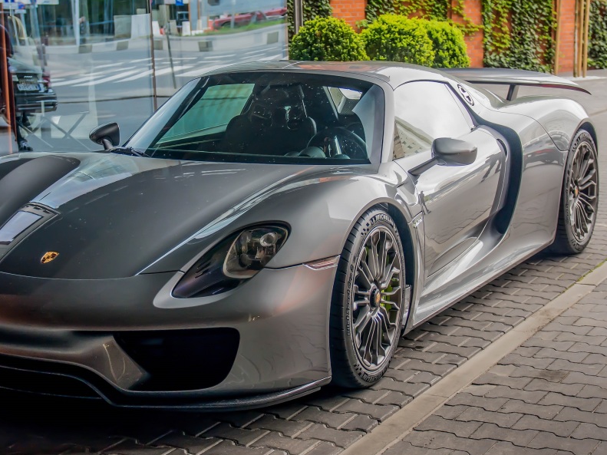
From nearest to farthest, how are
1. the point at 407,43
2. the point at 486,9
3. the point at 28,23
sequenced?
the point at 28,23
the point at 407,43
the point at 486,9

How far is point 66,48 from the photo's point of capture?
353 inches

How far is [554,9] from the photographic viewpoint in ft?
72.5

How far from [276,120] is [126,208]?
3.66 feet

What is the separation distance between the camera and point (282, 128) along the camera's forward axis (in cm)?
473

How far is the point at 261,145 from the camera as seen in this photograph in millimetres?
4657

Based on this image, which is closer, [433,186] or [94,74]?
[433,186]

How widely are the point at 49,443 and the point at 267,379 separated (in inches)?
33.3

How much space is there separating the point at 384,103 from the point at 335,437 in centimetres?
175

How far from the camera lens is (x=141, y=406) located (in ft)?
11.4

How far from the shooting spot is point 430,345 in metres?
4.77

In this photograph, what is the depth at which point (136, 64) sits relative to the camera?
9.77 meters

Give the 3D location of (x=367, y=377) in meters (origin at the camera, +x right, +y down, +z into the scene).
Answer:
(0.26, 0.62, 4.09)

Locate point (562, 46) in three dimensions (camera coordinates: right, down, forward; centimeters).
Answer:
(595, -417, 2290)

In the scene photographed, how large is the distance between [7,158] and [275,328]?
196cm

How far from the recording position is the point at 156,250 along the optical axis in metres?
3.64

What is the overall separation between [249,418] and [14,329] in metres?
0.99

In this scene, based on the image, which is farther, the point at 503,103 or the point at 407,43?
the point at 407,43

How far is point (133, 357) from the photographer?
3468mm

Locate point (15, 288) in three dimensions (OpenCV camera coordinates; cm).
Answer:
(-104, 22, 353)

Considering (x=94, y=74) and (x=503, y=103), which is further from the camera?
(x=94, y=74)

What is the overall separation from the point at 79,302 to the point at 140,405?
42 cm

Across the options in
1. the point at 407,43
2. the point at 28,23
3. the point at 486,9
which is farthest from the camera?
the point at 486,9
